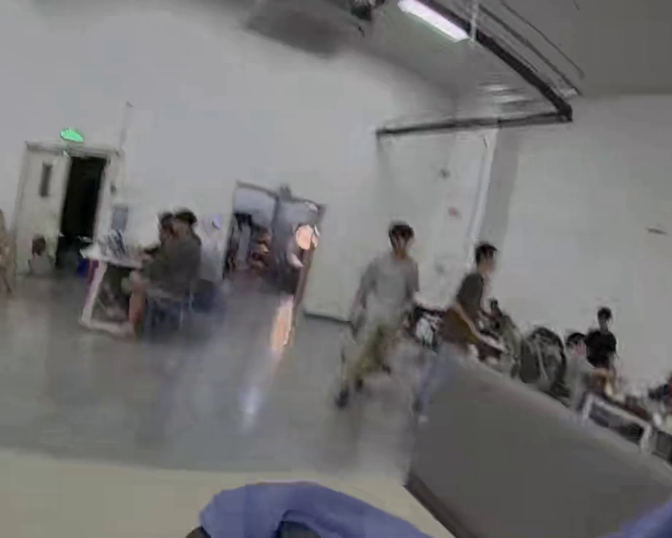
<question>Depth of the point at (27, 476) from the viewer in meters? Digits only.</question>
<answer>0.78</answer>
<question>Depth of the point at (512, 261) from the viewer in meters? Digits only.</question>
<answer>7.72</answer>
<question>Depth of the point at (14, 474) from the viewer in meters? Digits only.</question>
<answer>0.76</answer>
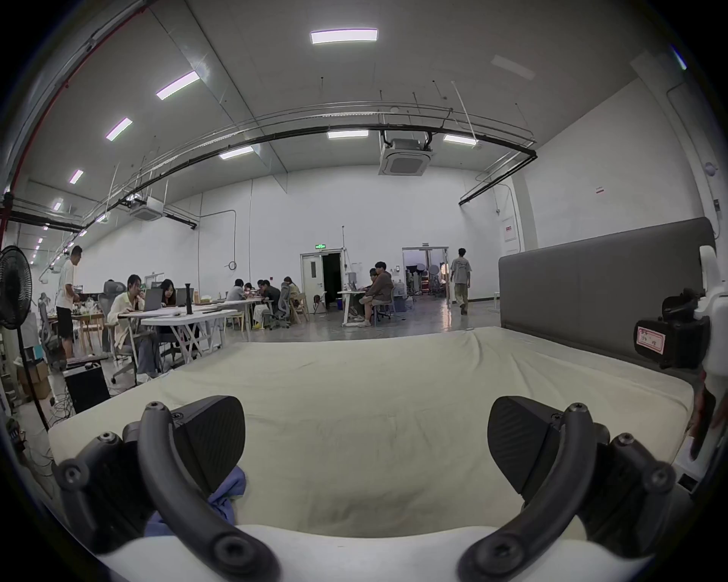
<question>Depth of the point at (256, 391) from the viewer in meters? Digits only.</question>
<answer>0.66</answer>
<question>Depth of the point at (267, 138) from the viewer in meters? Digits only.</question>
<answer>3.06</answer>
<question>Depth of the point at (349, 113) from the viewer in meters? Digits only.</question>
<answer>3.13</answer>
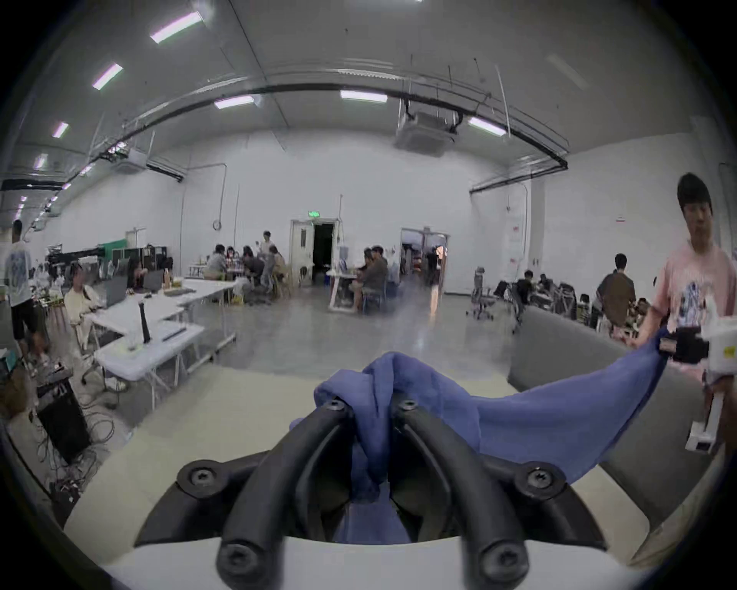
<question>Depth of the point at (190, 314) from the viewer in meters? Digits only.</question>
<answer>1.58</answer>
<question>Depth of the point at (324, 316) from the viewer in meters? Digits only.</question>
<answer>3.98</answer>
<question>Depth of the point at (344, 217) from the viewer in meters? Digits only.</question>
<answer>6.46</answer>
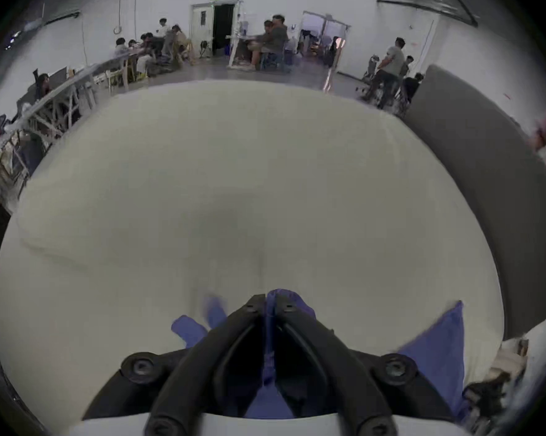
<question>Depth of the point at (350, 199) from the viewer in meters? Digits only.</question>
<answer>0.34</answer>
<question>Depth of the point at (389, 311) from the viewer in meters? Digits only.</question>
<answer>0.23</answer>
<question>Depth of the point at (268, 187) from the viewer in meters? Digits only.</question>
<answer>0.32</answer>
